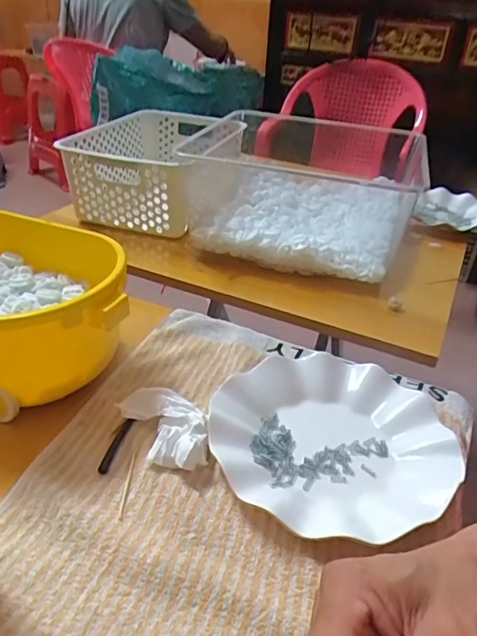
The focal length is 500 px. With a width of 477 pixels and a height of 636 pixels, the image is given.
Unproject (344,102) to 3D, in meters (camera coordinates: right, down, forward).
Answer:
(0.346, -0.704, 1.638)

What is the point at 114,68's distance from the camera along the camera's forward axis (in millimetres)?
1401

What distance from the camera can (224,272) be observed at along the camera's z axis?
642 millimetres

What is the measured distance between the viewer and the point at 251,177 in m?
0.767

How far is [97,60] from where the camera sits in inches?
54.52

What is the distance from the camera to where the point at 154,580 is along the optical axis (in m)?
0.299

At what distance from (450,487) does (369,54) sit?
161.7 cm

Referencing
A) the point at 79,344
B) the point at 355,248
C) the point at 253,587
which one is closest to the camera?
the point at 253,587

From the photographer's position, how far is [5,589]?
292mm

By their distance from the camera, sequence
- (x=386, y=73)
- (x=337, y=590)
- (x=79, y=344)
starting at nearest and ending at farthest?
(x=337, y=590), (x=79, y=344), (x=386, y=73)

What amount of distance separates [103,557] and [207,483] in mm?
86

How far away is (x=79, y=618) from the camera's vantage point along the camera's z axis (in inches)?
11.14

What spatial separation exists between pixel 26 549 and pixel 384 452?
0.869 ft

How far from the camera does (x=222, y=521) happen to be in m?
0.338

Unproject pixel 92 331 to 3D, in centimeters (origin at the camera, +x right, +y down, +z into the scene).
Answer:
(-11.2, 1.1, 38.5)

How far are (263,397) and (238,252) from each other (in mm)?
270

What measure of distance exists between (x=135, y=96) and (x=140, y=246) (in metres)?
0.886

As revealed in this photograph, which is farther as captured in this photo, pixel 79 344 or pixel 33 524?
pixel 79 344

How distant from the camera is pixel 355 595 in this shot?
226 millimetres

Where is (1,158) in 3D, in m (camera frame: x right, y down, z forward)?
(-1.154, -0.776, 2.435)

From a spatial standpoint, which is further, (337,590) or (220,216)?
(220,216)

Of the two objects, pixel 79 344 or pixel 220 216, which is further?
pixel 220 216

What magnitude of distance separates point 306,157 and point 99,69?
676 millimetres
